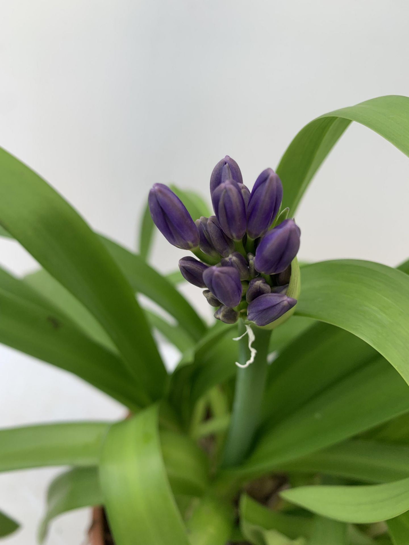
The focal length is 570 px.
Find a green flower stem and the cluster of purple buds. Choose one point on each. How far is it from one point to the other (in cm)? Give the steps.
Green flower stem: at (247, 396), depth ≈ 23.7 cm
Cluster of purple buds: at (235, 243), depth ≈ 18.1 cm
Difference in the image plane ≈ 6.1 cm
Depth difference = 23.7 − 18.1 = 5.6 cm
Straight-line distance = √(difference in the image plane² + depth difference²) = √(6.1² + 5.6²) = 8.3 cm
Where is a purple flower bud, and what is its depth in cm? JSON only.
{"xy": [264, 203], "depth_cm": 16.9}
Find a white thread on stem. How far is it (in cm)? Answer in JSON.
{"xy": [250, 347], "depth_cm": 18.9}
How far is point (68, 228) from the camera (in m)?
0.23
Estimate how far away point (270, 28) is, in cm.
32.3
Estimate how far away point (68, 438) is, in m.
0.28
